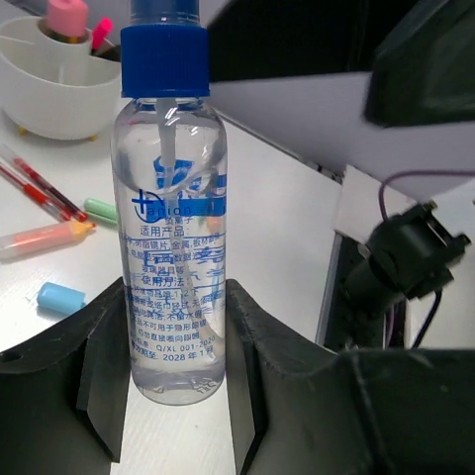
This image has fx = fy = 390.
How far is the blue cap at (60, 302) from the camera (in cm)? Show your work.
True size ≈ 2.4 cm
Edge pixels: (57, 312), (65, 287)
Size in the image = √((65 − 57)² + (312 − 287)²) = 26 px
Depth = focal length × true size / size in the image = 390 × 2.4 / 26 = 36.0 cm
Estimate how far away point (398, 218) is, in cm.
40.3
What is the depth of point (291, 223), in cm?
55.7
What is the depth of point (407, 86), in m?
0.064
